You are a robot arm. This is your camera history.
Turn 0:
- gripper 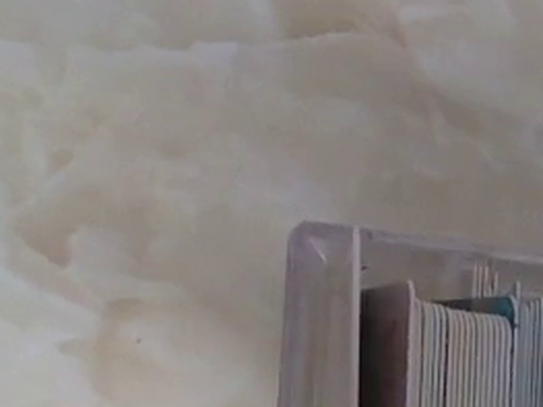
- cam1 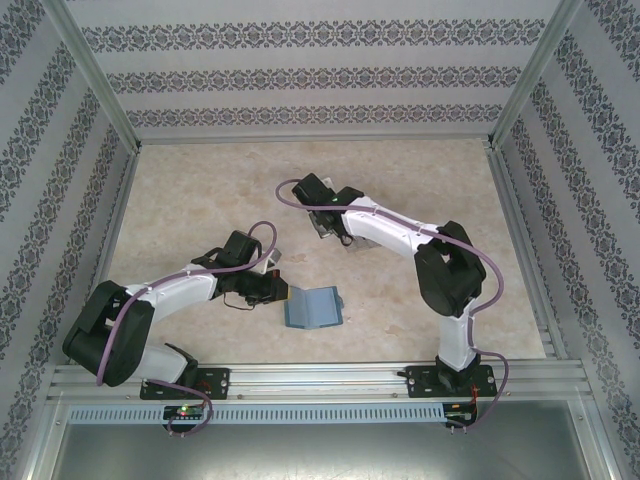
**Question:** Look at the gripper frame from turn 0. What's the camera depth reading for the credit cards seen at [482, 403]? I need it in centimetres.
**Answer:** I'd estimate 12.9 cm.

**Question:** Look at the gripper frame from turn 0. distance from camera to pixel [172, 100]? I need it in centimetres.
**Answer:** That's 19.1 cm.

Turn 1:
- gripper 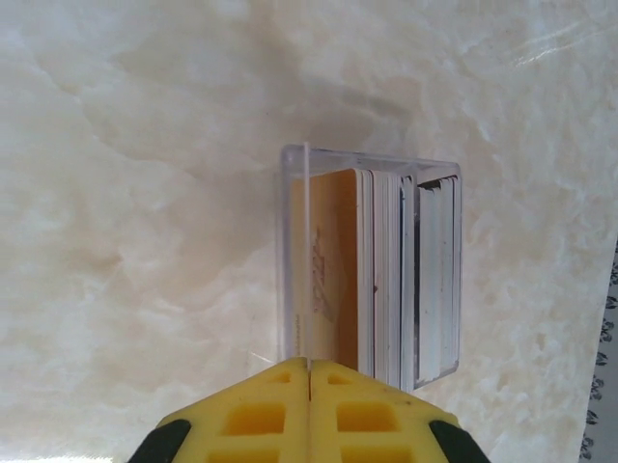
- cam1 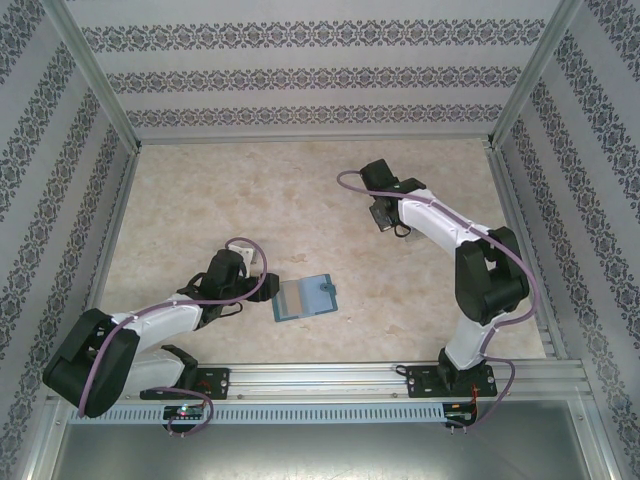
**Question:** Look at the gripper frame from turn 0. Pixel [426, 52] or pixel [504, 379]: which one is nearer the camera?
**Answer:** pixel [504, 379]

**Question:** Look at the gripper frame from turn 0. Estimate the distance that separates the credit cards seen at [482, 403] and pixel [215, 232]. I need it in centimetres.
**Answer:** approx 8.1 cm

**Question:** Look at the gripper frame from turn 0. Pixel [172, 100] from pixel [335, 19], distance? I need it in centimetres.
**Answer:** Around 4.6 cm, point to point.

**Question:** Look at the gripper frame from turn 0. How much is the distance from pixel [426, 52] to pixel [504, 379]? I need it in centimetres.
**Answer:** About 10.2 cm.

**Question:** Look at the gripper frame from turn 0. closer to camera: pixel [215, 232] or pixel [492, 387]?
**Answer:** Pixel [492, 387] is closer.

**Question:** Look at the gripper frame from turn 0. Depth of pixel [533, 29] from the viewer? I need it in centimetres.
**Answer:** Approximately 21.6 cm.

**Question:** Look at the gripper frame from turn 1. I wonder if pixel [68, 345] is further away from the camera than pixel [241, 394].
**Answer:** yes

